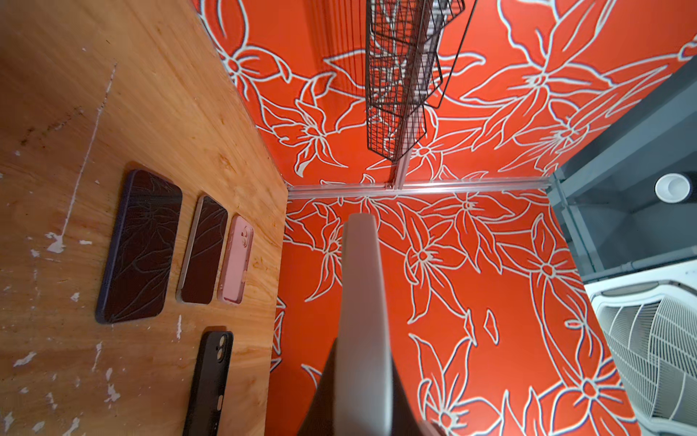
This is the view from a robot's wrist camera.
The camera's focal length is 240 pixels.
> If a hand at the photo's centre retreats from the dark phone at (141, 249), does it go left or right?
right
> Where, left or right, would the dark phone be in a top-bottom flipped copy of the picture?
left
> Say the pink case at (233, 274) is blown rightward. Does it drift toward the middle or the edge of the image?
the middle
